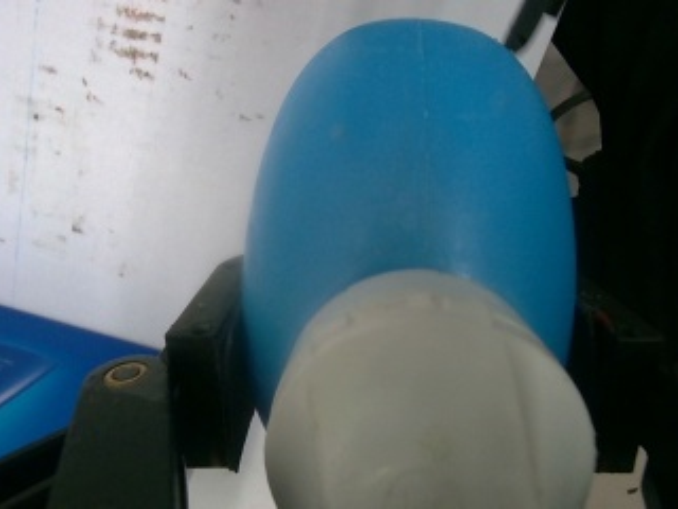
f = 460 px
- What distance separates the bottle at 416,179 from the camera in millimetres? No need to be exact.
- 69 mm.
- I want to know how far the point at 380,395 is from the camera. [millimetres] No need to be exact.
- 52 mm.
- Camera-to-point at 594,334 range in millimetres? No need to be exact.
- 78 mm.
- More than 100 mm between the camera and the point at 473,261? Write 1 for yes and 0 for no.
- 0
